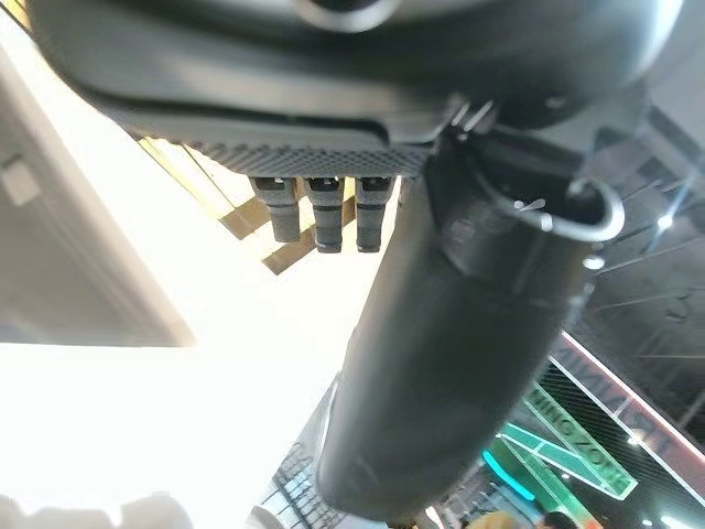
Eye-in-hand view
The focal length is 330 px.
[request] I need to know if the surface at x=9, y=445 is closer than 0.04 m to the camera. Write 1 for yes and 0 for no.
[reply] 0
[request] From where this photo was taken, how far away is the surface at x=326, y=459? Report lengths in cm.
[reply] In camera coordinates, the surface at x=326, y=459 has a depth of 8.6 cm.
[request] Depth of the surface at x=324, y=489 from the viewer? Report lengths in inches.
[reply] Relative to the camera, the surface at x=324, y=489 sits at a depth of 3.5 in.
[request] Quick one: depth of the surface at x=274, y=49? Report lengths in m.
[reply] The distance from the camera to the surface at x=274, y=49 is 0.042 m.
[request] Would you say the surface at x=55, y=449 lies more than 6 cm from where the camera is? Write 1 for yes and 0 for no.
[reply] 1
